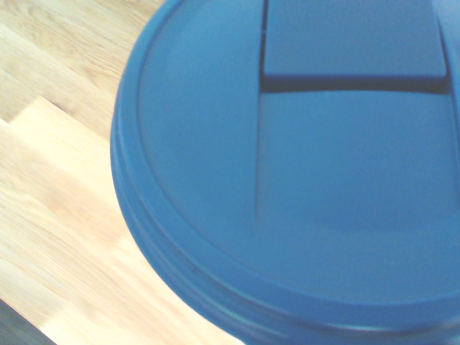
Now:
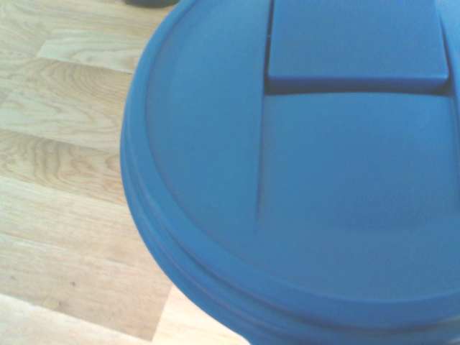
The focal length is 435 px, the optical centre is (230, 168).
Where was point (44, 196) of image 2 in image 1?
out of view
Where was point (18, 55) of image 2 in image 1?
out of view
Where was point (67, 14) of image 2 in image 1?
out of view
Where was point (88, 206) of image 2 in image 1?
[3, 32]
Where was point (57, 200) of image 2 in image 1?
out of view
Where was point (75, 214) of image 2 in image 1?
out of view
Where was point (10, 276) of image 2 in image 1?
out of view
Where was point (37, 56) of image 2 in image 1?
out of view
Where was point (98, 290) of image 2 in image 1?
out of view
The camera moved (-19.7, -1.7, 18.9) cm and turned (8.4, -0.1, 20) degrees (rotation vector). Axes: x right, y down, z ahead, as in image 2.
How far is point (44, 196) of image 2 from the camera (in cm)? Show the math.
Same point in image 1: out of view, so can't triangulate
Estimated depth ≈ 41.5 cm
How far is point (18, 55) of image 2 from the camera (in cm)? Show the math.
Same point in image 1: out of view, so can't triangulate
Estimated depth ≈ 51.5 cm
